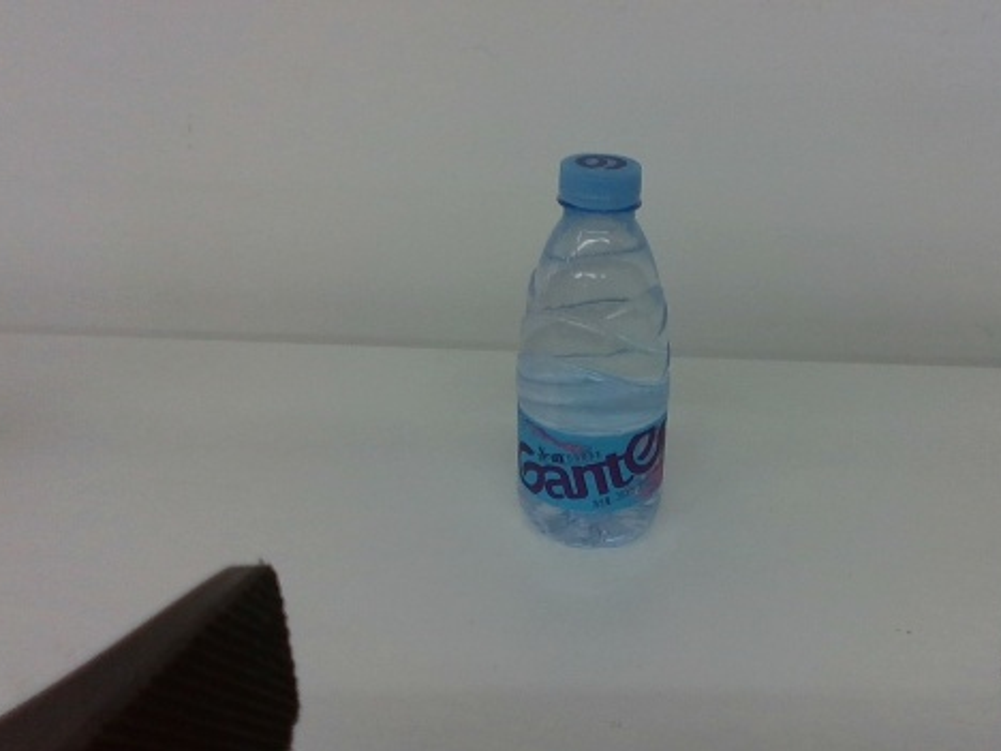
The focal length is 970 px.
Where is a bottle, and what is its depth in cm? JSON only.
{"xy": [595, 328], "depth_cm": 38.7}
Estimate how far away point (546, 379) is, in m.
0.396
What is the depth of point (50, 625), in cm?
37.4
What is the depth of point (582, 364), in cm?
39.0
